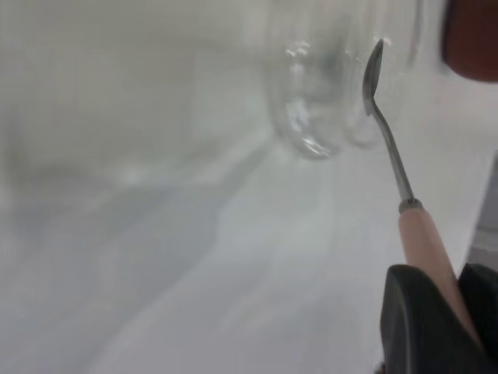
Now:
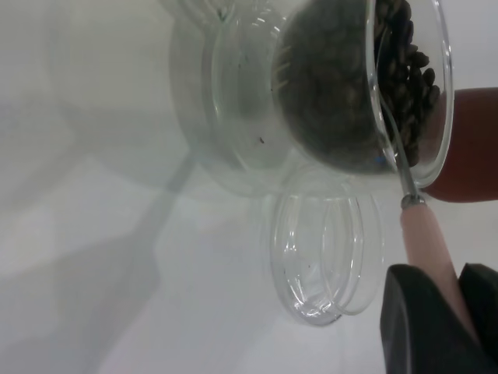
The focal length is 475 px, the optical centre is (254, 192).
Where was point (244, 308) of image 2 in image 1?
[220, 96]
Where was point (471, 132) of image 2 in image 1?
out of view
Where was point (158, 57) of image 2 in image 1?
out of view
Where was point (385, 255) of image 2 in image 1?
[387, 115]
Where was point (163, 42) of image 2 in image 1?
out of view
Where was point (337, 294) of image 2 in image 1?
[330, 137]
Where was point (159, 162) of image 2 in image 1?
out of view
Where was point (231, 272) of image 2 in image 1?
[211, 29]
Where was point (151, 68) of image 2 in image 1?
out of view
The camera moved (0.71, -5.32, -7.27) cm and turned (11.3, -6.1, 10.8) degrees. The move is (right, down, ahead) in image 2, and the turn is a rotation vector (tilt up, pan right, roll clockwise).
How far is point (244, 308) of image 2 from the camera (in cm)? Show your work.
In image 1: (220, 96)
Lens distortion: small
Corrected for the turn = (220, 96) rotated by (-11.3, 6.1, -10.8) degrees = (262, 194)
Parallax in y = 194 − 308 = -114 px
Pixels from centre = 194 − 192 = 2 px
Depth = (focal length × move down − pixels from centre × move ahead) / parallax = (475 × (-5.32) − 2 × (-7.27)) / (-114) = (-2527 − (-14.54)) / (-114) = -2512.46 / (-114) = 22.0 cm
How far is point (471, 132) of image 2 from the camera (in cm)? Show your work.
In image 1: out of view, so can't triangulate
Estimated depth ≈ 35.9 cm
